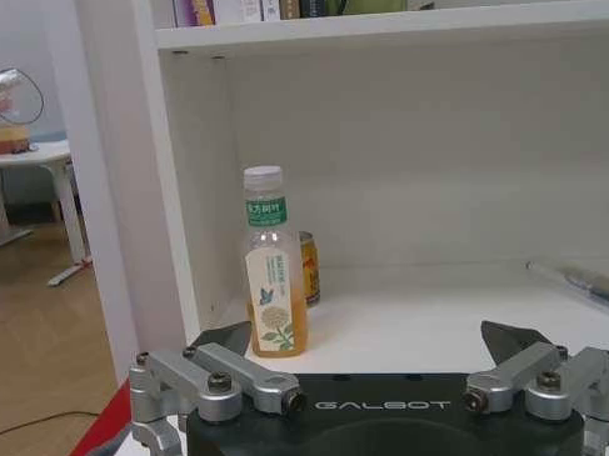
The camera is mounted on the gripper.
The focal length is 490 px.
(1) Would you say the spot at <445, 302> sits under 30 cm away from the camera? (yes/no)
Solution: no
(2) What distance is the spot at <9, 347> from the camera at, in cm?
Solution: ~223.4 cm
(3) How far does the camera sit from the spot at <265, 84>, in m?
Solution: ~0.711 m
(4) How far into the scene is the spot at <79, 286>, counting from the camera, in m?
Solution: ~2.816 m
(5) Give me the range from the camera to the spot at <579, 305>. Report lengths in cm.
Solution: ~58.5 cm
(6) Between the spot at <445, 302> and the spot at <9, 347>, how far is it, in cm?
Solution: ~220.9 cm
